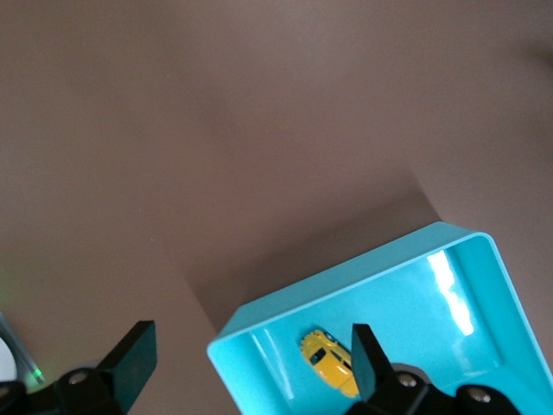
Input: Tell me if the bin near x=363, y=270 is further right than the fingers. Write 1 for yes and 0 for no.
Output: 1
Input: How far must you still advance to be level with the bin near x=363, y=270 (millimeters)? Answer in a sentence.
Output: Along the gripper's pointing direction, the bin near x=363, y=270 lies ahead of the fingertips by 197 mm.
